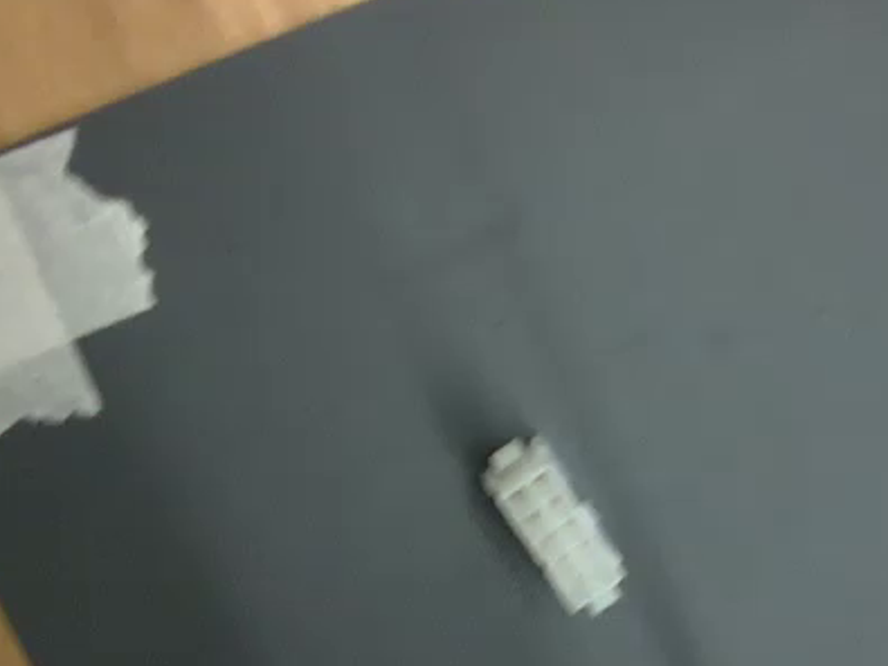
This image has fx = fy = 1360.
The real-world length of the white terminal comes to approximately 3 centimetres.
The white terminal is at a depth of 21 centimetres.
